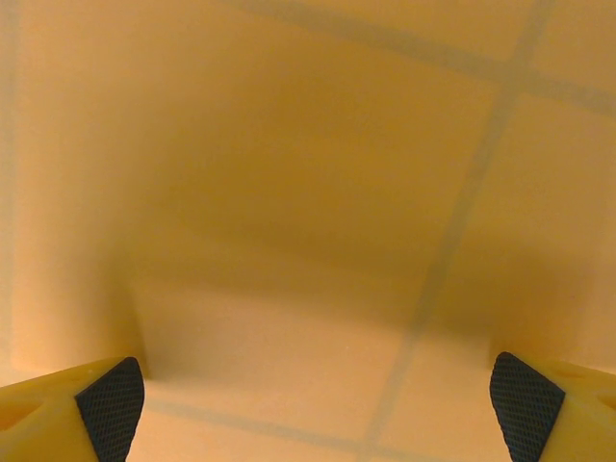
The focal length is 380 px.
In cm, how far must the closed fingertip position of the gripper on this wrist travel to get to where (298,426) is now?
2.2

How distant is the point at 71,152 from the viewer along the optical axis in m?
0.082

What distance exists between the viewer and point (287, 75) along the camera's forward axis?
3.03 inches

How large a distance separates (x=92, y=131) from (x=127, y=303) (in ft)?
0.134

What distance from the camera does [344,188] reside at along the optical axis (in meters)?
0.084

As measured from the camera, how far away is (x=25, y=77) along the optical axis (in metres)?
0.077

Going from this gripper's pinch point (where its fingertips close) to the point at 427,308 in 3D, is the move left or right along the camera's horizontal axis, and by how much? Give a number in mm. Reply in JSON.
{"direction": "right", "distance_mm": 27}

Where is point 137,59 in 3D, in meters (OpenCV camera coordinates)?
(-0.034, -0.035, 0.076)

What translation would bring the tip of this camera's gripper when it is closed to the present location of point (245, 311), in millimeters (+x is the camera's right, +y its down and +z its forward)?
(-17, -16, 0)

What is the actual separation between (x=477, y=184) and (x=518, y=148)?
0.036ft

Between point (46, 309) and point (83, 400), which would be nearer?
point (83, 400)

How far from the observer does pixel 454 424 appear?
0.104 meters

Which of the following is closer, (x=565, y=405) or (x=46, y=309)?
(x=565, y=405)

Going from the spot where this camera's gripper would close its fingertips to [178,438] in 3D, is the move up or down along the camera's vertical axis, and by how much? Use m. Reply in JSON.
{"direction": "down", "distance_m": 0.023}

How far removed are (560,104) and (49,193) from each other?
4.42 inches

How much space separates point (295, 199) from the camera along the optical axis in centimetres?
8.5

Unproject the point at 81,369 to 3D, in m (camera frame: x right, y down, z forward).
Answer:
(-0.050, 0.029, 0.083)

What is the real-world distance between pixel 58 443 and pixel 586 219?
0.381 ft

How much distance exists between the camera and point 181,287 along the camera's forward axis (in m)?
0.092

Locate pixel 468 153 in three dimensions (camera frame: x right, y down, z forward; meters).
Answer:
(0.035, -0.018, 0.082)

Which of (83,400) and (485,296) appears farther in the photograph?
(485,296)

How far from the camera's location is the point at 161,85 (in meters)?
0.078

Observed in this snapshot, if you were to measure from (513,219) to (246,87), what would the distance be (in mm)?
66

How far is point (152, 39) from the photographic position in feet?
0.246
